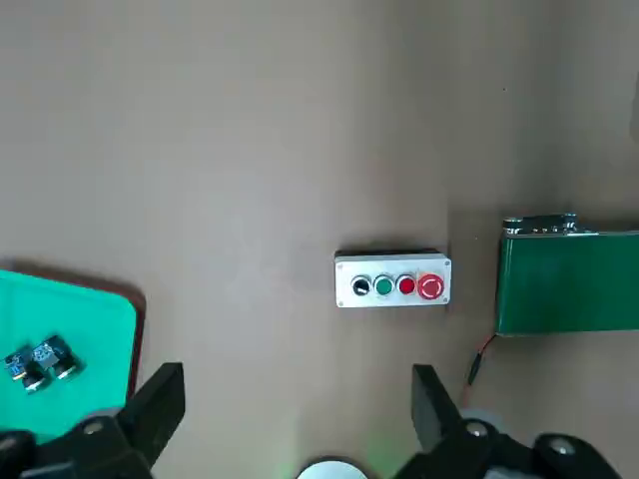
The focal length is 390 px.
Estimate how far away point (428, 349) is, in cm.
67.0
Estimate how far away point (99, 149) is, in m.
0.60
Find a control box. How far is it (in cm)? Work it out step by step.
Location: (413, 278)
Edges: (336, 281), (450, 278)
Size in pixels = sqrt((450 - 336)^2 + (281 - 278)^2) = 114 px
True size: about 16.9 cm
Depth = focal length * true size / size in pixels = 390 * 16.9 / 114 = 57.8 cm
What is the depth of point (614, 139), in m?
0.59
